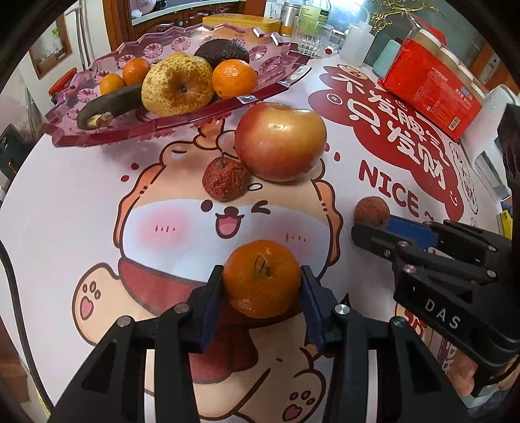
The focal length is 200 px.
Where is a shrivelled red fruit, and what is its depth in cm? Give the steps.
Position in the image: (224, 179)
Edge pixels: (213, 198), (239, 160)
Size in the image = sqrt((239 - 213)**2 + (198 - 160)**2) = 46 px
Actual size ~ 3.2 cm
Depth = focal length * actual size / size in the image = 200 * 3.2 / 46 = 13.9 cm
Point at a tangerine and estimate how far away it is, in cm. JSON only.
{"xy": [261, 278], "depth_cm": 9.5}
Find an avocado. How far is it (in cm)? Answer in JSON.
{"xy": [223, 52], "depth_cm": 14.3}
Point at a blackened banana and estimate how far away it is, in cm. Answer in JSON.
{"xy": [110, 105], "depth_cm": 12.0}
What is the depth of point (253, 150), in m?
0.12
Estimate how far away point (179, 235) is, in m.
0.13
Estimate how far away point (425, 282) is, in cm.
6.0
